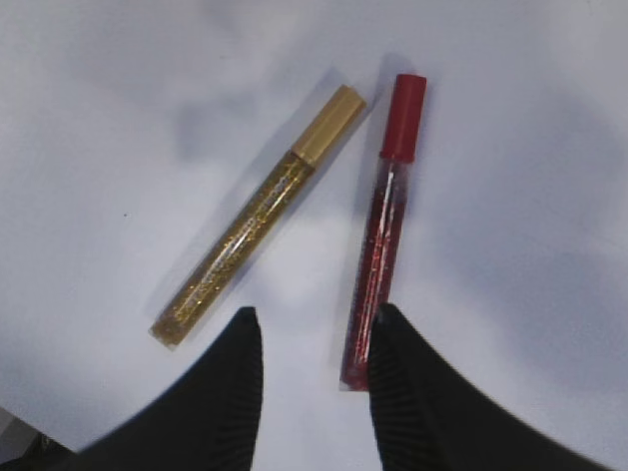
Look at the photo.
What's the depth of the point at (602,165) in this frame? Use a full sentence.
The point at (602,165) sits 7.6 inches from the camera.
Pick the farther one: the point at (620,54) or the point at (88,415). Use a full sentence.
Of the point at (620,54) and the point at (88,415), the more remote from the camera is the point at (88,415).
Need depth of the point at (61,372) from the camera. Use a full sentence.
Measured from the camera, the point at (61,372) is 8.9 inches away.
